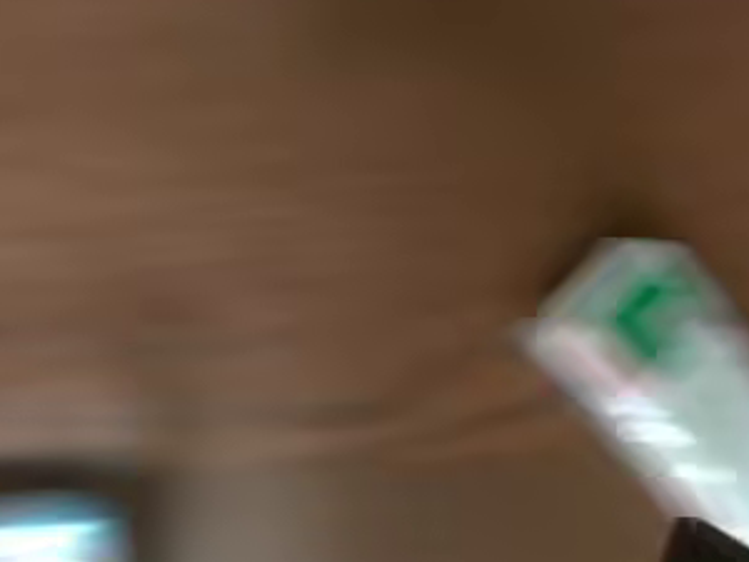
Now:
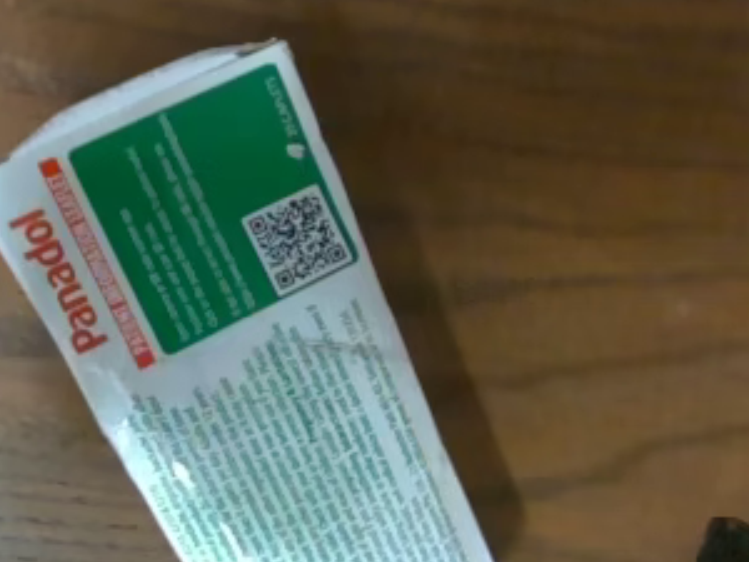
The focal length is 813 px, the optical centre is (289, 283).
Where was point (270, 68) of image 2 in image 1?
[657, 259]
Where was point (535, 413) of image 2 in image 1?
out of view
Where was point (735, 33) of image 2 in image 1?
out of view
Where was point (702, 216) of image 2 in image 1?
out of view
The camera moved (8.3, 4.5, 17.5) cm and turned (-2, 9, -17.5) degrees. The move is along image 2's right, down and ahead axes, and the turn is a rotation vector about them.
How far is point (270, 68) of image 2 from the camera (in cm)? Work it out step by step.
Same point in image 1: (657, 259)
Lens distortion: small
Without the rotation = (657, 259) rotated by (2, -9, 17.5) degrees = (509, 320)
Disparity in y = 320 − 68 = 252 px
Pixels from centre = 320 − 283 = 37 px
Depth = (focal length × move down − pixels from centre × move ahead) / disparity = (813 × 4.5 − 37 × 17.5) / 252 = (3658.5 − 647.5) / 252 = 3011 / 252 = 11.9 cm
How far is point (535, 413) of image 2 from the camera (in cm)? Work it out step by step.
Same point in image 1: out of view, so can't triangulate
Depth ≈ 16.9 cm
